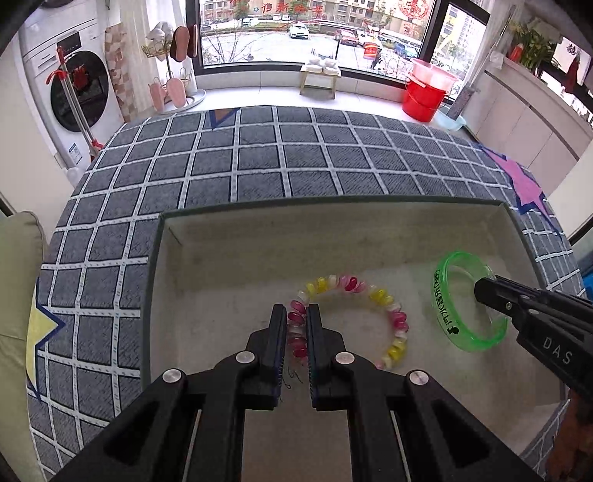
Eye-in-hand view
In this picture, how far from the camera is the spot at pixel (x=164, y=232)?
12.3 centimeters
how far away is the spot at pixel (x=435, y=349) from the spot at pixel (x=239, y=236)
14.5 centimeters
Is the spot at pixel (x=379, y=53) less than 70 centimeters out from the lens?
no
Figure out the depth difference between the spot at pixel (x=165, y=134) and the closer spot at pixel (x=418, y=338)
9.8 centimeters
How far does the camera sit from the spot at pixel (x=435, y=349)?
12.2 centimeters
